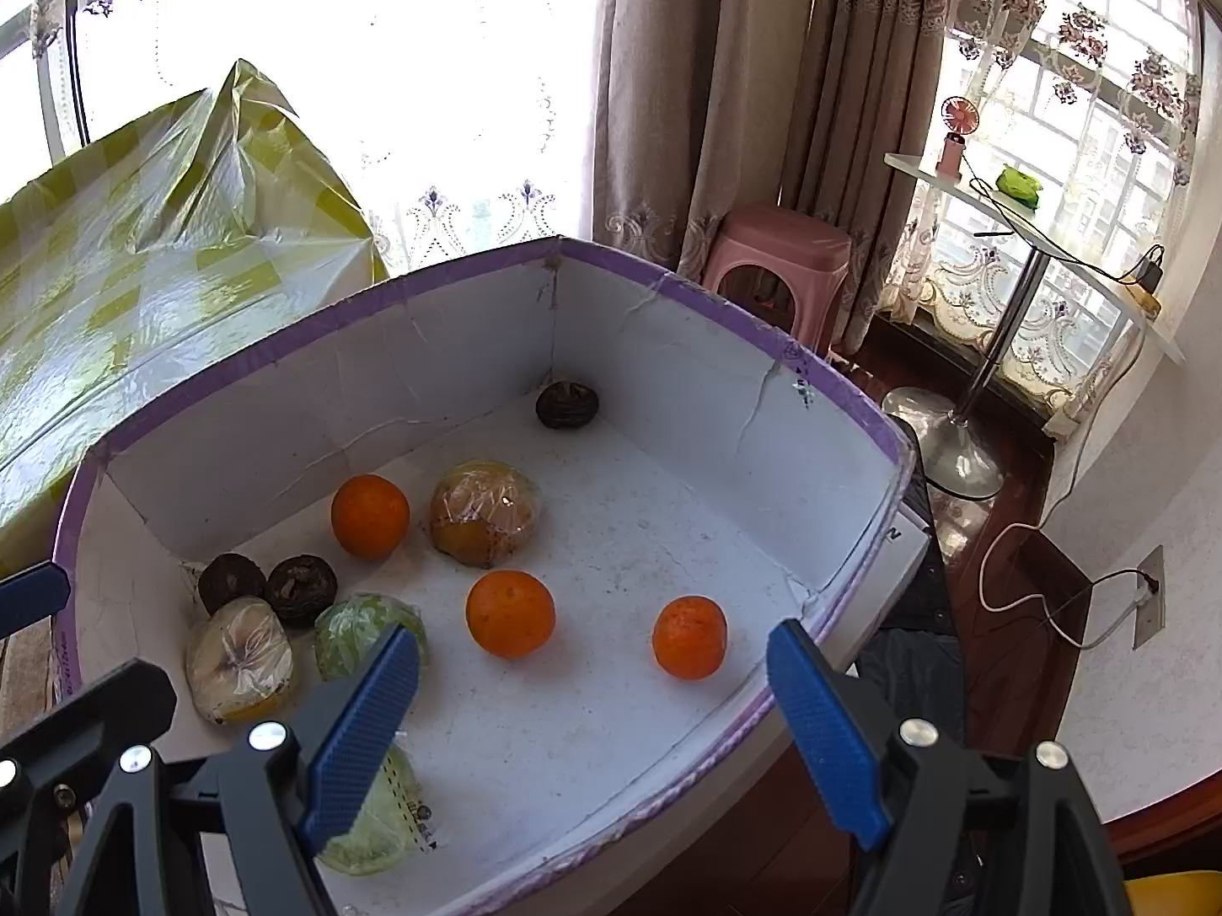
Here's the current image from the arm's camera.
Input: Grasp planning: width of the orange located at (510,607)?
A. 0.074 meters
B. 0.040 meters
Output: B
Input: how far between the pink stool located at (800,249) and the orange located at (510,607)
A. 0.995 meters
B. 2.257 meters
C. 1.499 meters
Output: A
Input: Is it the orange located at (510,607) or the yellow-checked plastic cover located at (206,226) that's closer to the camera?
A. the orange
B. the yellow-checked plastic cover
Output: A
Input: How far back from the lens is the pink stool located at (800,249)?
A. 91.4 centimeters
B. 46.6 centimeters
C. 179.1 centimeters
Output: A
